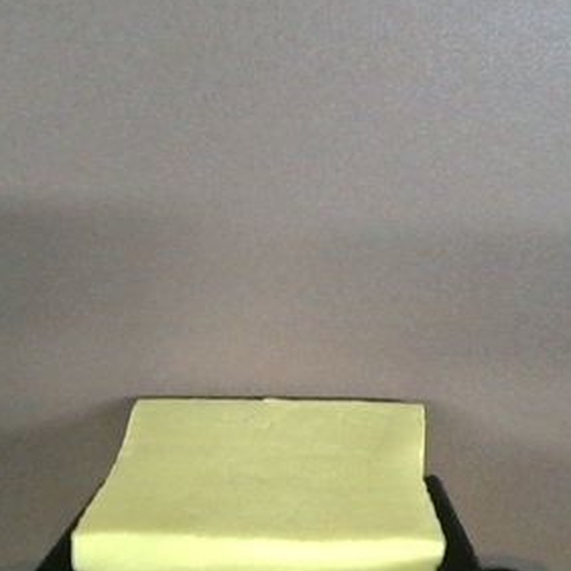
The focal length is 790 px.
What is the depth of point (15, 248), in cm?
17.6
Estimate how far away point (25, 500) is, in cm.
18.5
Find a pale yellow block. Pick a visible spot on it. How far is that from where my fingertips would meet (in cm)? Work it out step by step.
Where the fingertips would meet: pixel (271, 506), depth ≈ 16.4 cm
Pale yellow block: pixel (259, 541), depth ≈ 12.0 cm
Ahead = object depth − fingertip depth = 12.0 − 16.4 = -4.4 cm
Right of the fingertips ≈ 0.1 cm
Down from the fingertips ≈ -1.1 cm
Straight-line distance = √(ahead² + right² + down²) = √((-4.4)² + 0.1² + (-1.1)²) = 4.5 cm
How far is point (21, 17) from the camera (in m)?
0.168
